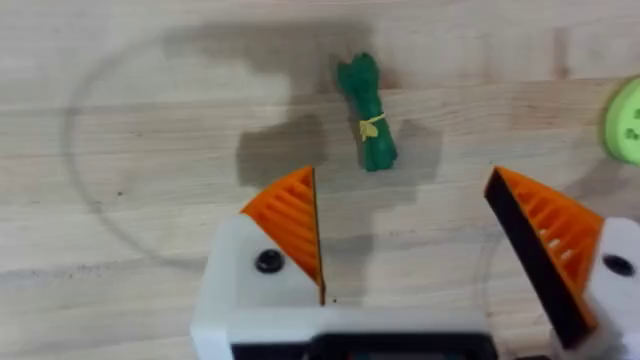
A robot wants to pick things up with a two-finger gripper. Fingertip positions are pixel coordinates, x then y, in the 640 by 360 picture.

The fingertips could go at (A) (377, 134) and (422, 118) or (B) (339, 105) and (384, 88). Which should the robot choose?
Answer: B

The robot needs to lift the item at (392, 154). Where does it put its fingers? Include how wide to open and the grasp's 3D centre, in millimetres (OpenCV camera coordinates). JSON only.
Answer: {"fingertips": [[343, 121], [389, 107]], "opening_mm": 44, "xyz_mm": [44, -62, 325]}

